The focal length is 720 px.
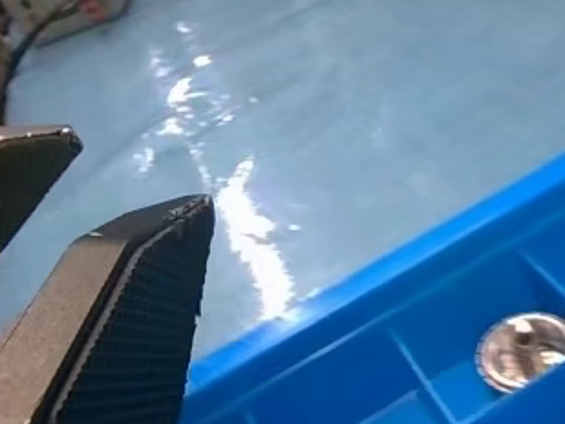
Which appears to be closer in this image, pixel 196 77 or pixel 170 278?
pixel 170 278

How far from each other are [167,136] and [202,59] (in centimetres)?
12.0

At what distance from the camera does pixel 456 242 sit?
0.238 m

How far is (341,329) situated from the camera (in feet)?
0.784

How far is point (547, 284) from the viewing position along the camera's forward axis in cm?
24.2

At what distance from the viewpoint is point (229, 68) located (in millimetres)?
593

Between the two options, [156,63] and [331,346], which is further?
[156,63]

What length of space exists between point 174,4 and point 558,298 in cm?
64.0

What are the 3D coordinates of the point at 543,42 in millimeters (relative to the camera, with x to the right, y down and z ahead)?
(166, -107, 440)

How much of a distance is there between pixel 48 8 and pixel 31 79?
89 millimetres

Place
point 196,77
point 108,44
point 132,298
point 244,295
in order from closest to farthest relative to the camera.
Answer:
point 132,298 < point 244,295 < point 196,77 < point 108,44

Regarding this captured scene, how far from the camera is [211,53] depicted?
0.634 meters

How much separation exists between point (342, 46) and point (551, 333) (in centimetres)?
35.2

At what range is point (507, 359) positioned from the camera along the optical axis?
0.239 meters

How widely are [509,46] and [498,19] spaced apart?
4.5cm

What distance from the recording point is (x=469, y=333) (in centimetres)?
25.4

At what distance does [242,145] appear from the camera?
19.12 inches

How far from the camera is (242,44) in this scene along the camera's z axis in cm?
62.4

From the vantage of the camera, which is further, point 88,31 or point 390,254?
point 88,31

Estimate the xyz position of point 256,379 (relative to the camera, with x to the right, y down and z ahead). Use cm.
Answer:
(-0.7, 5.2, 23.6)

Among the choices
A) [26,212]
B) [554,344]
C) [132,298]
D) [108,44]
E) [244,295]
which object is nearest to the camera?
[132,298]

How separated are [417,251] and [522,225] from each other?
3.9cm

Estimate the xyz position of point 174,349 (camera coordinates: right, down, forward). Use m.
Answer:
(-0.013, 0.016, 0.091)
